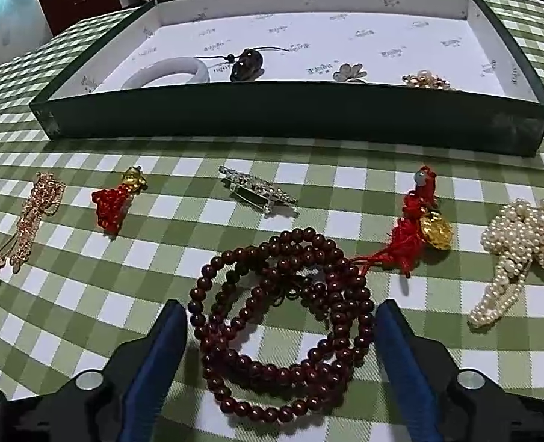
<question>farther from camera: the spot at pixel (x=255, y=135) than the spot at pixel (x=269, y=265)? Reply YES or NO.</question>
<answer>YES.</answer>
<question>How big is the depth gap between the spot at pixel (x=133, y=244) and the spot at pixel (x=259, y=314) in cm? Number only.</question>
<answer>3.1</answer>
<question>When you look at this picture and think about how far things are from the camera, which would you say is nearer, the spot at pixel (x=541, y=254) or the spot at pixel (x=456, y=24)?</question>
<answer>spot at pixel (x=541, y=254)</answer>
